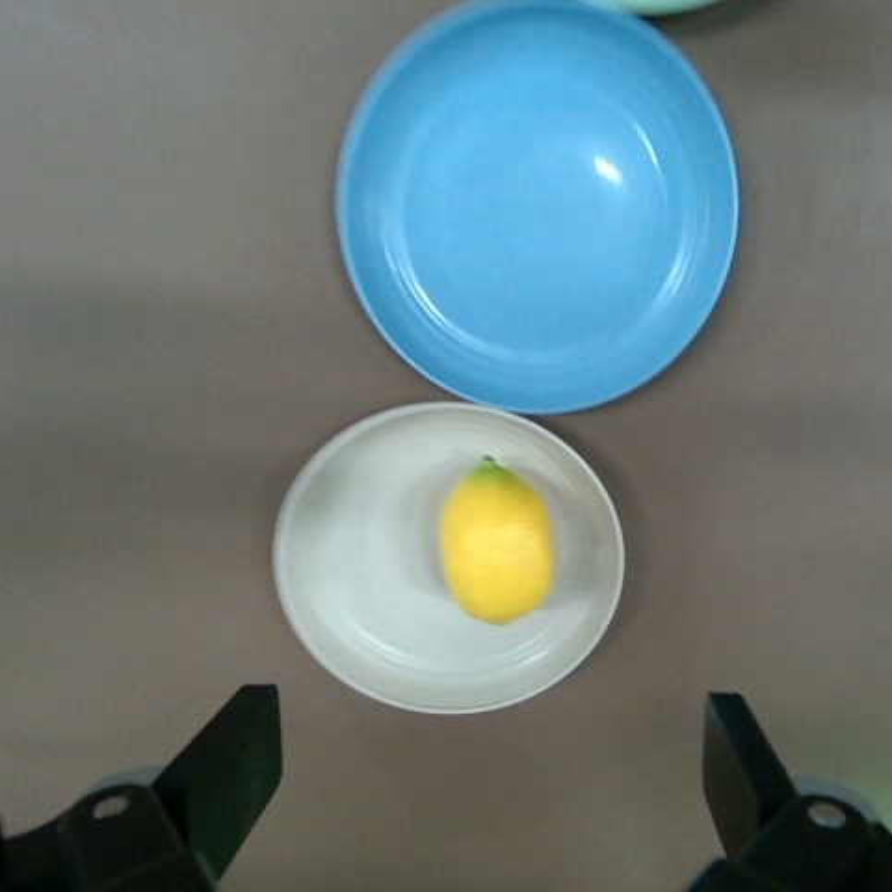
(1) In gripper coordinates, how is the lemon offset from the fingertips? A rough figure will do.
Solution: 1 cm to the left, then 1 cm up, then 20 cm forward.
